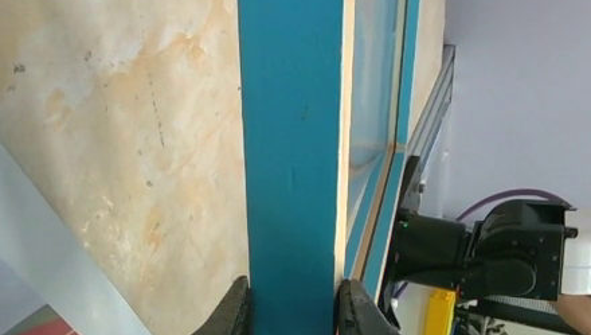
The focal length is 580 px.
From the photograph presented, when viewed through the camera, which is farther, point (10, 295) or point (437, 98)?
point (437, 98)

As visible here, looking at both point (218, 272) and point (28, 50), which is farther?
point (218, 272)

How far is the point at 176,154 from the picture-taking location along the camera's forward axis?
0.641 feet

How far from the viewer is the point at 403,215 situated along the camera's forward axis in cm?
51.7

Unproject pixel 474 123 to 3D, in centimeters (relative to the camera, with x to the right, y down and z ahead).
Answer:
(24.3, -5.9, 79.1)

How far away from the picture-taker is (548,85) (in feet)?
2.380

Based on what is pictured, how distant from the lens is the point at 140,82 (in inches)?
6.81

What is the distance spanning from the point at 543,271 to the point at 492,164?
38.2cm

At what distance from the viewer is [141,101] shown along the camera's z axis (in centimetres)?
17.5

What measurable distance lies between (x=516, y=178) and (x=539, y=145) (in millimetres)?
61

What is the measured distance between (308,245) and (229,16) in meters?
0.118

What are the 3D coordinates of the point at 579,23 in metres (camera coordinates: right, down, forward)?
(0.324, -0.163, 0.671)

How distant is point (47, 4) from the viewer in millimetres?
137

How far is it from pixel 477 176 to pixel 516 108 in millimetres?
123

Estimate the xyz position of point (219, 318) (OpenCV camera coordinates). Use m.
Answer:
(-0.015, 0.030, 0.113)

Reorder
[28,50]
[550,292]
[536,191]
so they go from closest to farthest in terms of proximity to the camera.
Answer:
[28,50]
[550,292]
[536,191]

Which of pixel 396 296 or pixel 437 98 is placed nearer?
pixel 396 296

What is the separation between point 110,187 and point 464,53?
64.9cm

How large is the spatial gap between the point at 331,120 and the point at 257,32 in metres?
0.022

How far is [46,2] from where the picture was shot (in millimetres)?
137

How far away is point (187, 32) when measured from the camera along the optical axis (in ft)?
0.629

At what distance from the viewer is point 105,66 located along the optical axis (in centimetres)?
15.8

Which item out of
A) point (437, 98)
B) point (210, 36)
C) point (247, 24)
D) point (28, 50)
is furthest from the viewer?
point (437, 98)
